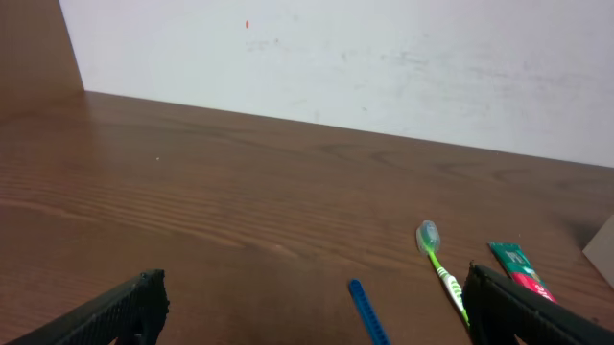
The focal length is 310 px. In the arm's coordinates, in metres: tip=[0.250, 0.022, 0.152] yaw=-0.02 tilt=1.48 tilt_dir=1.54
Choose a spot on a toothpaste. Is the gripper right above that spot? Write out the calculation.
Toothpaste: at (508, 253)
Where the gripper would land: below the picture
Offset right in the picture: about 0.242 m
Offset up in the picture: about 0.181 m
Picture right, in the arm's axes = (cos(yaw), sin(yaw)) = (cos(-0.02), sin(-0.02)) = (1.000, -0.020)
Picture up, in the arm's axes = (-sin(yaw), cos(yaw)) = (0.020, 1.000)
Move = offset right * picture right + offset up * picture up = 0.242 * (1.000, -0.020) + 0.181 * (0.020, 1.000) = (0.246, 0.176) m
Target = tip + move = (0.250, 0.022) + (0.246, 0.176) = (0.496, 0.198) m
Length of the move = sqrt(0.246^2 + 0.176^2) = 0.302 m
Lined up (within 0.02 m)? 0.302 >= 0.02, so no
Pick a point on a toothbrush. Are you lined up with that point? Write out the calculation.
Toothbrush: at (427, 234)
Where the gripper would land: below the picture
Offset right in the picture: about 0.150 m
Offset up in the picture: about 0.193 m
Picture right, in the arm's axes = (cos(yaw), sin(yaw)) = (cos(-0.02), sin(-0.02)) = (1.000, -0.020)
Picture up, in the arm's axes = (-sin(yaw), cos(yaw)) = (0.020, 1.000)
Move = offset right * picture right + offset up * picture up = 0.150 * (1.000, -0.020) + 0.193 * (0.020, 1.000) = (0.154, 0.190) m
Target = tip + move = (0.250, 0.022) + (0.154, 0.190) = (0.404, 0.212) m
Length of the move = sqrt(0.154^2 + 0.190^2) = 0.245 m
Lined up (within 0.02 m)? 0.245 >= 0.02, so no
